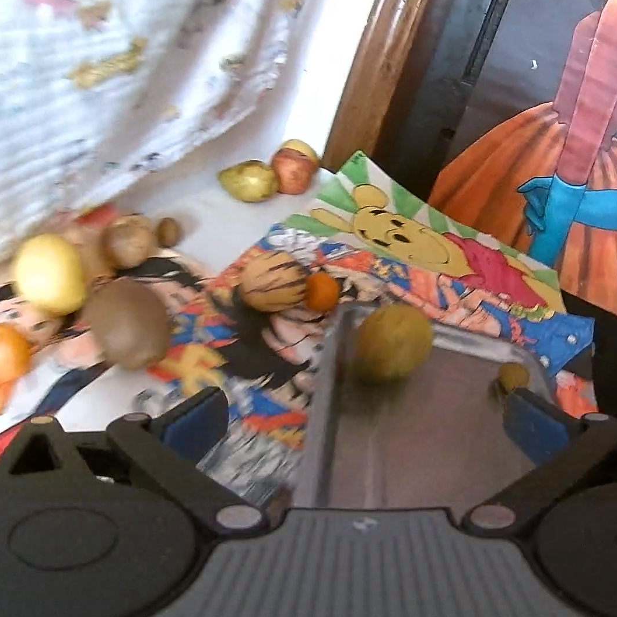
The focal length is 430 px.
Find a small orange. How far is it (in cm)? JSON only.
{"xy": [323, 290], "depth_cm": 35.2}
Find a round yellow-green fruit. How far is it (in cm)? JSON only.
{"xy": [392, 351], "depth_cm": 29.6}
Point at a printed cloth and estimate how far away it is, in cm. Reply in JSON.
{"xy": [71, 57], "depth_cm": 19.5}
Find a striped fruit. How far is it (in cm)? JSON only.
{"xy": [272, 284], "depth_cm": 31.5}
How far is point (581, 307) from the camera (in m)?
0.869
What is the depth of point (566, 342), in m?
0.412
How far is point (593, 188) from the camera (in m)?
0.758
